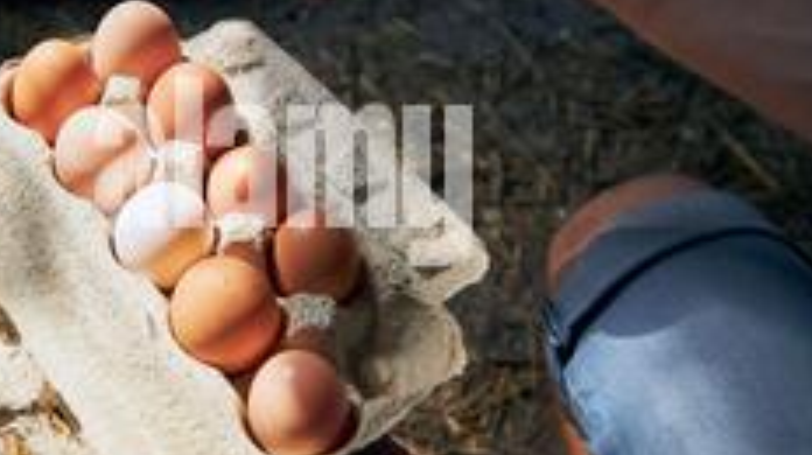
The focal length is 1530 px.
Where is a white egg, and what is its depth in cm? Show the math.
Position in the image: (162, 232)
Opposite edges: (141, 271), (187, 187)
Span in the image = √((187 − 141)² + (271 − 187)²) = 96 px
Real span ≈ 3.7 cm
Distance from the camera = focal length × real span / span in the image = 1530 × 3.7 / 96 = 59.0 cm
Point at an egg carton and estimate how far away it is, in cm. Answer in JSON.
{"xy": [68, 344], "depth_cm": 61.4}
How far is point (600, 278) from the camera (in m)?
0.648
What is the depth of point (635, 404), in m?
0.613
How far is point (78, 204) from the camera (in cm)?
61.7
